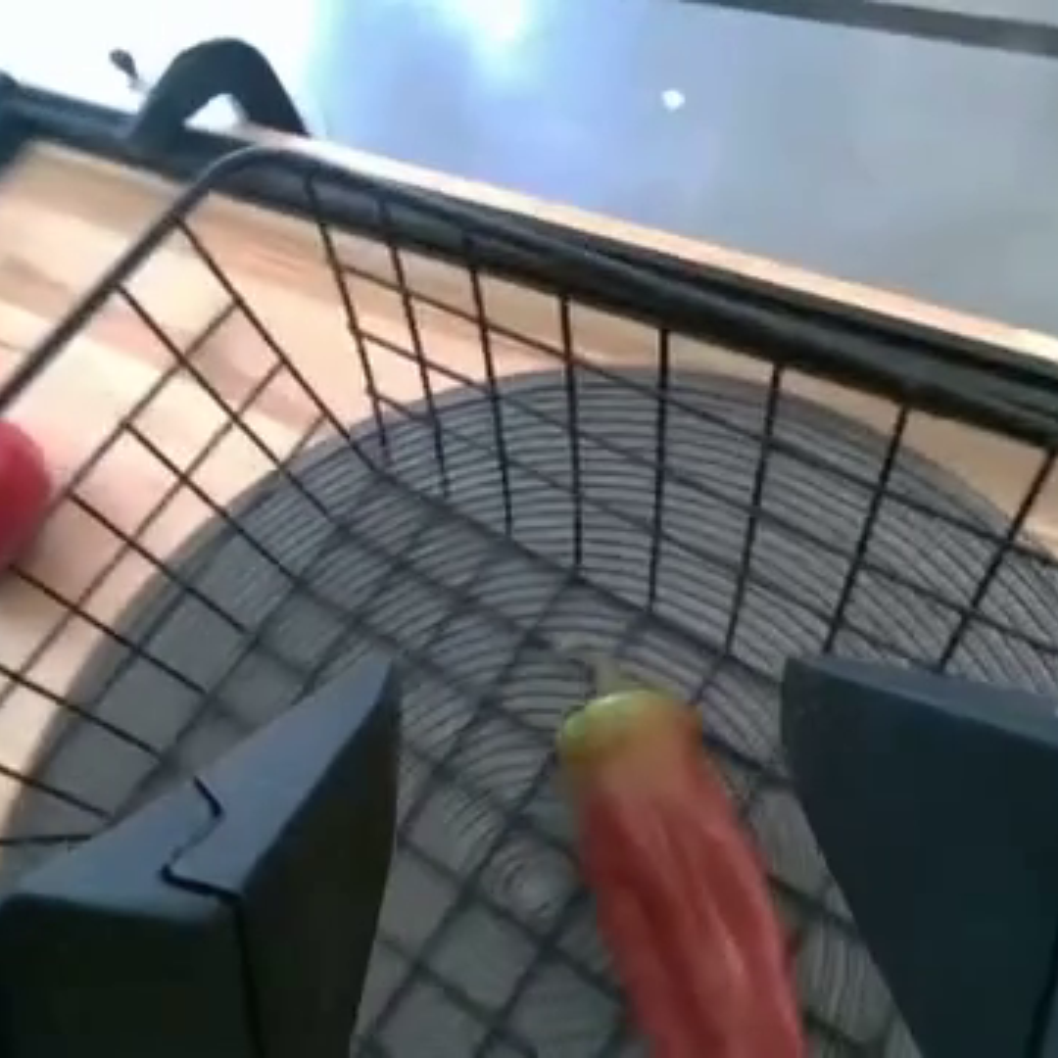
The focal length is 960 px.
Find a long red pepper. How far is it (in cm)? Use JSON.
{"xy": [671, 856], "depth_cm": 24.3}
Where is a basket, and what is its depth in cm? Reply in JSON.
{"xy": [624, 524], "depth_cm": 32.8}
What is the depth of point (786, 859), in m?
0.269
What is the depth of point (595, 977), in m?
0.265
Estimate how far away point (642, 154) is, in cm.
163.9
